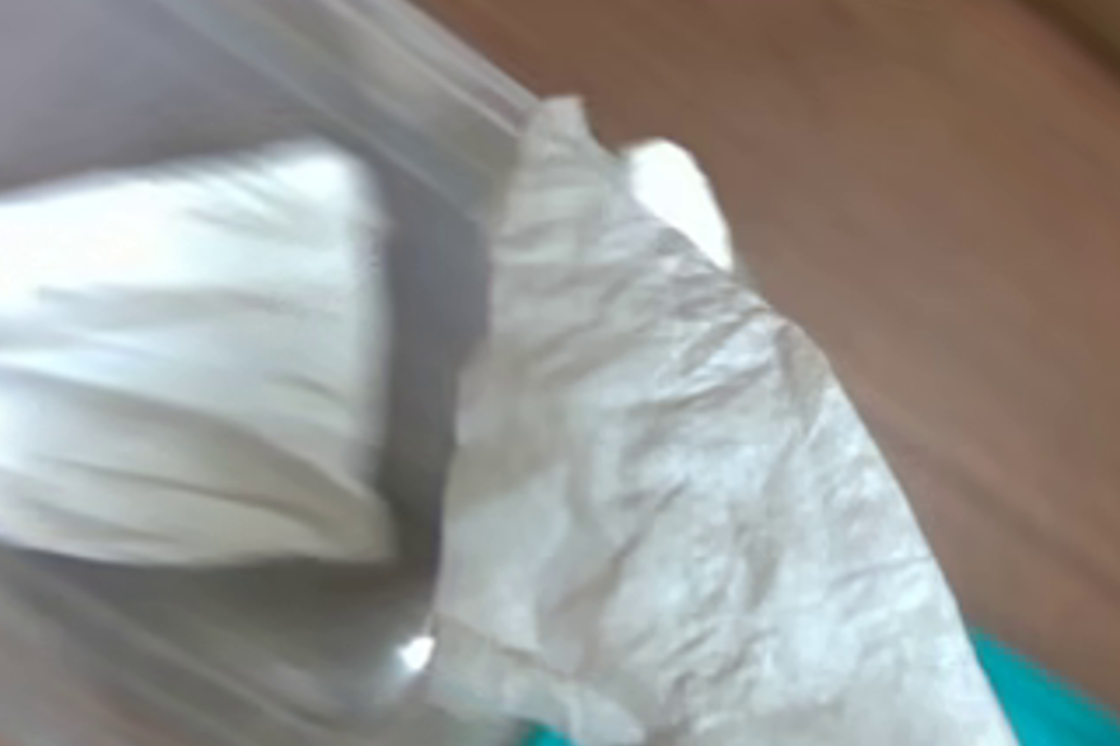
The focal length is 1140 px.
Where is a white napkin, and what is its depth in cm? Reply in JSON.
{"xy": [85, 344], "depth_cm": 30.8}
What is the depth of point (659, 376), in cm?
11.1
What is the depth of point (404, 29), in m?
0.366
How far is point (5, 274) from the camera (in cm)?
30.1
